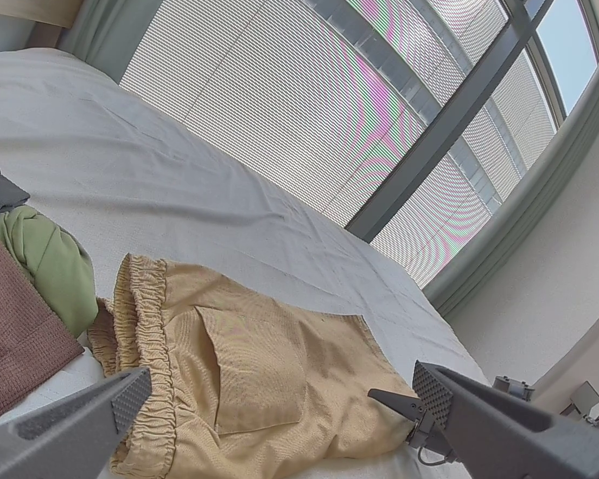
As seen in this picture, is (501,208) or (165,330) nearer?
(165,330)

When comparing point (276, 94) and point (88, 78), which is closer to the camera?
point (88, 78)

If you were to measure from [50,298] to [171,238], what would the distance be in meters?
0.23

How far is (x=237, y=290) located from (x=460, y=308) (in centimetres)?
210.2

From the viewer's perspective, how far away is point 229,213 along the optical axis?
0.58 meters

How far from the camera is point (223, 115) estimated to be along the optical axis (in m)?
1.06

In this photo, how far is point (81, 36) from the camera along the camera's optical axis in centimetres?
64.8

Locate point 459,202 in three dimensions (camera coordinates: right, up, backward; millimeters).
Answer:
(977, 216, -1589)

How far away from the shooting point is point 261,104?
1.08 m

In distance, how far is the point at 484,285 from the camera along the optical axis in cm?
187.5

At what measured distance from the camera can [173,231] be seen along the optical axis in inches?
15.61

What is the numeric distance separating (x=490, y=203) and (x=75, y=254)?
2.08 m

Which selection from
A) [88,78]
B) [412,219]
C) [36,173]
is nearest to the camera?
[36,173]

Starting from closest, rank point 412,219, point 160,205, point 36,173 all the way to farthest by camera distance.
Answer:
point 36,173, point 160,205, point 412,219

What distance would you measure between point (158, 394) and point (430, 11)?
1655mm

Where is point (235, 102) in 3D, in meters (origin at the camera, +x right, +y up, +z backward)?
(-0.255, 0.555, -1.046)

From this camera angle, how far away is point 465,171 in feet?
4.86

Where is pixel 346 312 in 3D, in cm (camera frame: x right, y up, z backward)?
(10.1, -15.6, -59.5)

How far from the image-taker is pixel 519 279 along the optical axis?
1.72 metres

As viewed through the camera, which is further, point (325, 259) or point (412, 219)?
point (412, 219)

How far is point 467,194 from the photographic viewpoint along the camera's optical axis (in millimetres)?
1570

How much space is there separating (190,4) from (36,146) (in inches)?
34.83

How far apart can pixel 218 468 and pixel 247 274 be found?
0.32 meters
